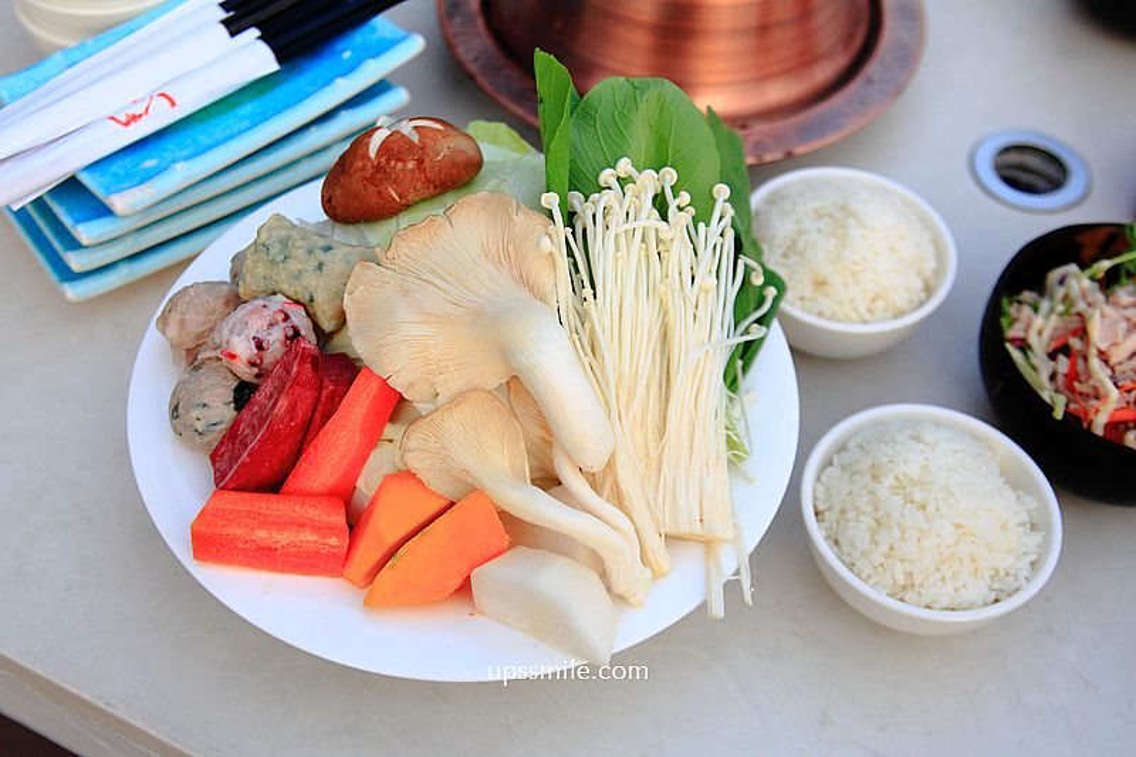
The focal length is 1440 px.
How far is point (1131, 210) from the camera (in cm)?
81.9
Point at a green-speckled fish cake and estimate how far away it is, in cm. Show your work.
Pixel: (301, 269)
Opposite edges: (246, 249), (345, 286)
Size in pixels = sqrt((345 - 246)**2 + (286 - 249)**2) = 106 px
Real size ~ 4.6 cm
Distance = focal length * real size / size in pixels = 1440 * 4.6 / 106 = 62.5 cm
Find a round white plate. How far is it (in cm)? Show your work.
Pixel: (439, 624)
Opposite edges: (138, 487), (751, 550)
Size in pixels = sqrt((751 - 138)**2 + (550 - 487)**2) = 616 px
Real size ~ 24.4 cm
Distance = focal length * real size / size in pixels = 1440 * 24.4 / 616 = 57.0 cm
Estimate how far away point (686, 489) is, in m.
0.591
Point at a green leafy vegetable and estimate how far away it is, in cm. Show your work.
Pixel: (746, 242)
Opposite edges: (712, 108), (740, 387)
Size in pixels = sqrt((740 - 712)**2 + (387 - 108)**2) = 280 px
Real size ~ 13.1 cm
Distance = focal length * real size / size in pixels = 1440 * 13.1 / 280 = 67.4 cm
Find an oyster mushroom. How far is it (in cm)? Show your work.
Pixel: (477, 317)
Opposite edges: (392, 243), (614, 439)
Size in pixels = sqrt((614 - 392)**2 + (439 - 243)**2) = 296 px
Real size ~ 11.8 cm
Distance = focal length * real size / size in pixels = 1440 * 11.8 / 296 = 57.4 cm
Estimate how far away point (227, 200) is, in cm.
75.2
